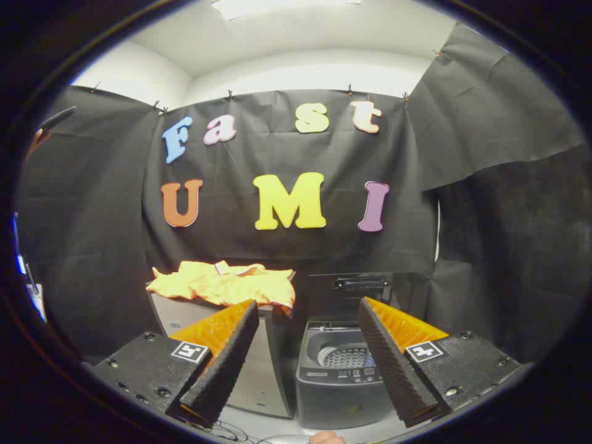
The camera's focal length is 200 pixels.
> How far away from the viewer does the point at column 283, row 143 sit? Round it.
98 centimeters
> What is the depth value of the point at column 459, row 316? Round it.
56 centimeters
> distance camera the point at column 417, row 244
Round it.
86 centimeters
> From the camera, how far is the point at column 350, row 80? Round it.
95 centimeters
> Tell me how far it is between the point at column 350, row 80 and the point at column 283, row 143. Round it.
74 centimeters
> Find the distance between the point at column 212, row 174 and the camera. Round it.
101 centimeters
